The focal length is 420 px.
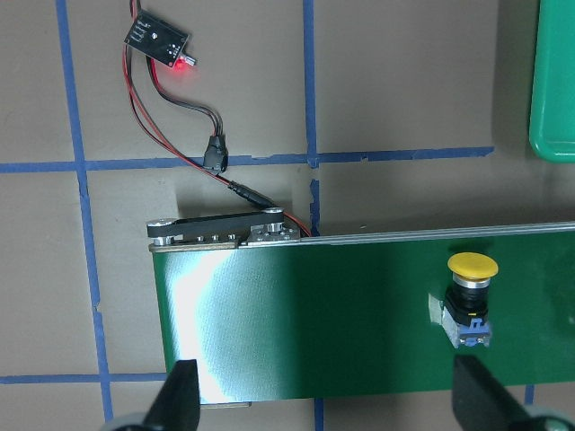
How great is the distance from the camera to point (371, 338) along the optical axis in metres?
0.384

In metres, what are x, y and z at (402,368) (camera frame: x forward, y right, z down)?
(0.390, 0.105, 0.142)

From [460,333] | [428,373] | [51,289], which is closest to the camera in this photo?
[460,333]

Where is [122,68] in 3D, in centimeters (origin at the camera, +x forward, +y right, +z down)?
(41.4, -16.6, -14.8)

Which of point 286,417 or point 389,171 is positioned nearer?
point 389,171

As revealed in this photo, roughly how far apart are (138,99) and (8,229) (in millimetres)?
199

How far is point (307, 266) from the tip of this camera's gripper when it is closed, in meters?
0.213

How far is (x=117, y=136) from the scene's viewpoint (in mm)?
425

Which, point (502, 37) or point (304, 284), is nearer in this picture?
point (304, 284)

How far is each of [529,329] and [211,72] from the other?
0.390 meters

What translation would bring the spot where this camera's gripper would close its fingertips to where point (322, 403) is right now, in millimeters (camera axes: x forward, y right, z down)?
(314, 24, 155)

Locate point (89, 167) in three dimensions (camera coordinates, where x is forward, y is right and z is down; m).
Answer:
(0.431, -0.207, -0.051)

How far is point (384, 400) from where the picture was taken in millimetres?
474

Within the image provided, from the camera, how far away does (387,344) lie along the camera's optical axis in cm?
38.6

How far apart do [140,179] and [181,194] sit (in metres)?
0.045

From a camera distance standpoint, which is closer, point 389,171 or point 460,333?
point 460,333

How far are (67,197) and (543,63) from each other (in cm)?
49.0

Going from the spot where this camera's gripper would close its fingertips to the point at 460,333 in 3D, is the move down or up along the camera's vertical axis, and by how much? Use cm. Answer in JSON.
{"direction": "down", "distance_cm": 4.2}

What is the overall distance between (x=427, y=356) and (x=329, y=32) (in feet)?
1.061

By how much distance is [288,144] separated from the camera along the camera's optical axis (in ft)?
1.399

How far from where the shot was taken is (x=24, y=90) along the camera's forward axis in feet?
1.369

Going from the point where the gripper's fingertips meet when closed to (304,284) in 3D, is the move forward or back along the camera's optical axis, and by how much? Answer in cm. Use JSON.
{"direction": "forward", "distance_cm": 21.5}

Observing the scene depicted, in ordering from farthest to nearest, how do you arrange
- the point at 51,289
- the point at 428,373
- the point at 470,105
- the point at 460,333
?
the point at 51,289 > the point at 470,105 > the point at 428,373 > the point at 460,333

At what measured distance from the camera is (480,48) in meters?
0.410

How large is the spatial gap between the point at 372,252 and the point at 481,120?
184 mm

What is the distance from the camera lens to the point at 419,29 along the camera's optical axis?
407 mm

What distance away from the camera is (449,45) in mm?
410
